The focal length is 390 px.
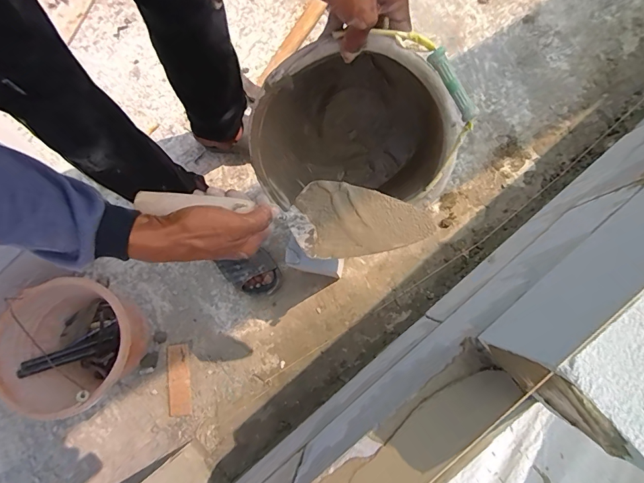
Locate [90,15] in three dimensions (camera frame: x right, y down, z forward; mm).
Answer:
(-673, -657, 1135)

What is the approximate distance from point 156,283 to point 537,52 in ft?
3.677

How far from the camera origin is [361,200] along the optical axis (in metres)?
0.439

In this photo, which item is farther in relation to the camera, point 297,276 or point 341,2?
point 297,276

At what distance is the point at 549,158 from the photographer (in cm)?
93.3

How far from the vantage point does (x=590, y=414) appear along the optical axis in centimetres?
26.2

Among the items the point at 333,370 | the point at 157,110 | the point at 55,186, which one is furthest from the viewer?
the point at 157,110

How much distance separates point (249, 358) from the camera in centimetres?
93.0

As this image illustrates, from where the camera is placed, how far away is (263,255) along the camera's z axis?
914mm

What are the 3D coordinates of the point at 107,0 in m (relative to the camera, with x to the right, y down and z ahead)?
(-0.617, -0.692, 1.125)

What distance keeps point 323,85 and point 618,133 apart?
0.745 metres

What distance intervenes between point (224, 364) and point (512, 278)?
26.73 inches

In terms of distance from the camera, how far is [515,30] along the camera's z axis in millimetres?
997

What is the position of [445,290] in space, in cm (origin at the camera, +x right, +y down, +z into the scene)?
(28.4, 11.4, 90.0)

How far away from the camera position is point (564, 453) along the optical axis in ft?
3.503

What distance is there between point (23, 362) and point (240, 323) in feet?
1.518

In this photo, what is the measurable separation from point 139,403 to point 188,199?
0.761 metres

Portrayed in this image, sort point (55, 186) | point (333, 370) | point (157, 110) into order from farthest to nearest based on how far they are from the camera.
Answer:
point (157, 110) > point (333, 370) > point (55, 186)

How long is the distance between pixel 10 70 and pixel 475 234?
874mm

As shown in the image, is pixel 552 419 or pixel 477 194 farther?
pixel 552 419

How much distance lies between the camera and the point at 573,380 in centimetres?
26.4

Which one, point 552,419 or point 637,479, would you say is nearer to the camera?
point 637,479

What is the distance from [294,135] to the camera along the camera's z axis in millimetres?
666
